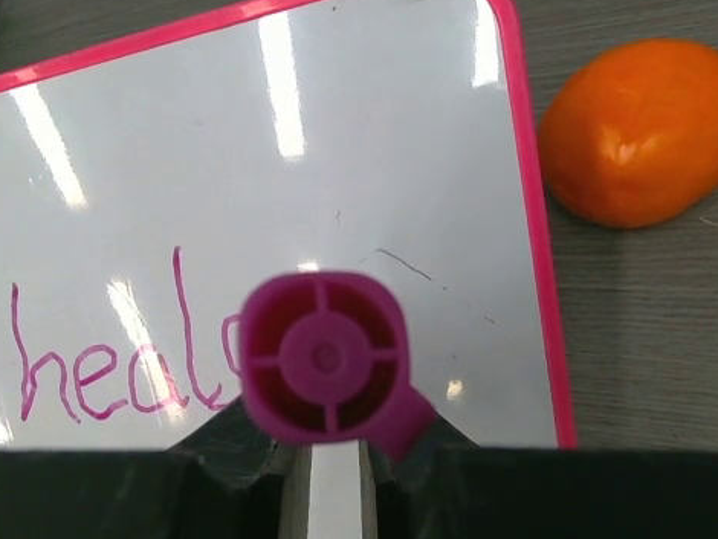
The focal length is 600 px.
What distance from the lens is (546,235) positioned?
17.5cm

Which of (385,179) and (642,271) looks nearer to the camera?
(385,179)

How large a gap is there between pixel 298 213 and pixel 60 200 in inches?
3.43

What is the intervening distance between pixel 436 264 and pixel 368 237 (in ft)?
0.073

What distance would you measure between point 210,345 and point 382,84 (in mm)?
105

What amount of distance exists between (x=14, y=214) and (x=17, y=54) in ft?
1.504

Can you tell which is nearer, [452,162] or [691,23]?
[452,162]

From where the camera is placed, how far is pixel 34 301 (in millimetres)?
219

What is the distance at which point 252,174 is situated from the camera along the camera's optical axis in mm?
188

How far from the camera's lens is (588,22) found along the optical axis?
321 mm

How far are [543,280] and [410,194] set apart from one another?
4.6 centimetres

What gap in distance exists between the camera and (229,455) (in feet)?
0.248

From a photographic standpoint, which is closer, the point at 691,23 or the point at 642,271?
the point at 642,271

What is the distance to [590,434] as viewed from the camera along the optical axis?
261 mm

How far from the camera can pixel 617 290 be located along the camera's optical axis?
27.3 centimetres

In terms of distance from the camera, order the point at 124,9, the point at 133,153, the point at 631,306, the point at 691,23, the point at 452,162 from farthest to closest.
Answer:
the point at 124,9 → the point at 691,23 → the point at 631,306 → the point at 133,153 → the point at 452,162

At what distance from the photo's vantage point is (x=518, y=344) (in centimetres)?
18.2

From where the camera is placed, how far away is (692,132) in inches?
9.09

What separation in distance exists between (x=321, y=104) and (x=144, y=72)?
0.193ft

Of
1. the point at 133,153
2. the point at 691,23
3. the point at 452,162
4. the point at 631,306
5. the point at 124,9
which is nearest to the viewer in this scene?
the point at 452,162

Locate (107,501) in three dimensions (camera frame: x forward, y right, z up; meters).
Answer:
(0.032, -0.014, -0.013)

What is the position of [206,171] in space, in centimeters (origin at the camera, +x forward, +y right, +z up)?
(19.1, -4.9, 3.1)

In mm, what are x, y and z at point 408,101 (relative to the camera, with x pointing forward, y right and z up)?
(173, 14, 48)
